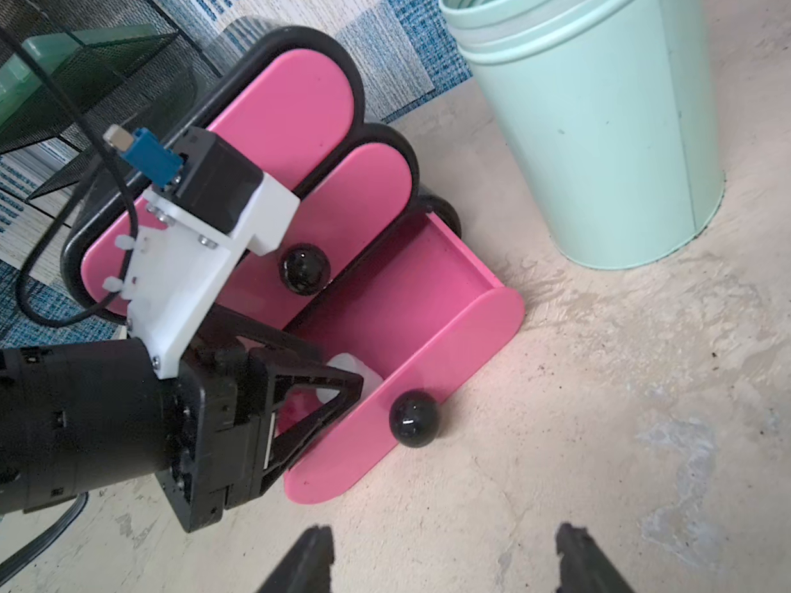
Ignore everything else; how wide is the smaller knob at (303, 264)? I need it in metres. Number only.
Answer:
0.030
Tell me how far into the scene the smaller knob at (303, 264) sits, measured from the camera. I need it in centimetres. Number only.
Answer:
26.5
